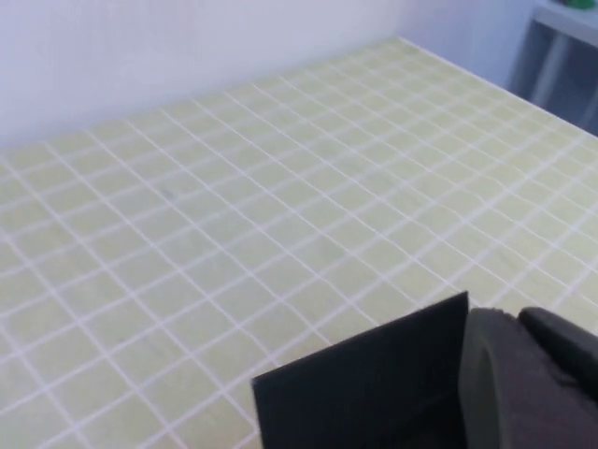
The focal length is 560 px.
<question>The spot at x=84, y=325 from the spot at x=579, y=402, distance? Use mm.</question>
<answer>approximately 474 millimetres</answer>
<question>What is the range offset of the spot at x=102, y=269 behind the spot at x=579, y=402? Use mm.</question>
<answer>approximately 466 millimetres</answer>
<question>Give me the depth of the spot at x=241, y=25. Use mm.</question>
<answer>approximately 782 millimetres</answer>
